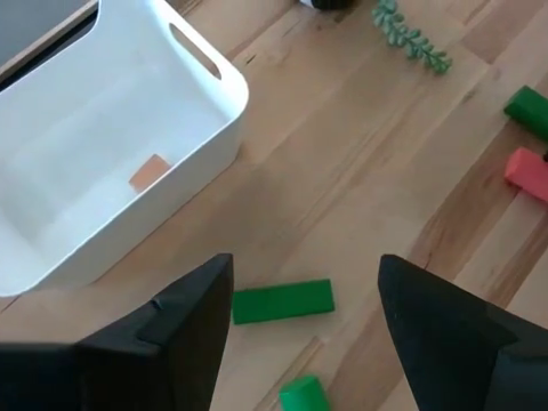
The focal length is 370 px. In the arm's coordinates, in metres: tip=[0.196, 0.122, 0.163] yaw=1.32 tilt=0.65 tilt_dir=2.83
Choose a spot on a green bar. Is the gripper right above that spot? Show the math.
Green bar: at (300, 298)
Spot straight below the gripper: (283, 302)
Gap right in the image ≈ 0.013 m
Gap up in the image ≈ 0.002 m
Image right, in the arm's axes = (cos(yaw), sin(yaw)) = (cos(1.32), sin(1.32)) = (0.248, 0.969)
Image up, in the arm's axes = (-sin(yaw), cos(yaw)) = (-0.969, 0.248)
Move = gap right × image right + gap up × image up = 0.013 × (0.248, 0.969) + 0.002 × (-0.969, 0.248) = (0.001, 0.013) m
Goal = tip + move = (0.196, 0.122) + (0.001, 0.013) = (0.197, 0.135) m
Distance to move = √(0.001² + 0.013²) = 0.013 m
Lined up (within 0.02 m)? 0.013 < 0.02, so yes
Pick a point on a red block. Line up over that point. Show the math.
Red block: at (536, 176)
Spot straight below the gripper: (283, 302)
Gap right in the image ≈ 0.209 m
Gap up in the image ≈ 0.099 m
Image right, in the arm's axes = (cos(yaw), sin(yaw)) = (cos(1.32), sin(1.32)) = (0.248, 0.969)
Image up, in the arm's axes = (-sin(yaw), cos(yaw)) = (-0.969, 0.248)
Move = gap right × image right + gap up × image up = 0.209 × (0.248, 0.969) + 0.099 × (-0.969, 0.248) = (-0.044, 0.227) m
Goal = tip + move = (0.196, 0.122) + (-0.044, 0.227) = (0.152, 0.349) m
Distance to move = √((-0.044)² + 0.227²) = 0.231 m
Lined up already (within 0.02 m)? 0.231 ≥ 0.02, so no
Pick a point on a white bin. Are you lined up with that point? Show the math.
White bin: at (31, 161)
Spot straight below the gripper: (283, 302)
Gap right in the image ≈ -0.204 m
Gap up in the image ≈ 0.111 m
Image right, in the arm's axes = (cos(yaw), sin(yaw)) = (cos(1.32), sin(1.32)) = (0.248, 0.969)
Image up, in the arm's axes = (-sin(yaw), cos(yaw)) = (-0.969, 0.248)
Move = gap right × image right + gap up × image up = -0.204 × (0.248, 0.969) + 0.111 × (-0.969, 0.248) = (-0.158, -0.170) m
Goal = tip + move = (0.196, 0.122) + (-0.158, -0.170) = (0.038, -0.048) m
Distance to move = √((-0.158)² + (-0.170)²) = 0.232 m
Lined up (within 0.02 m)? 0.232 ≥ 0.02, so no
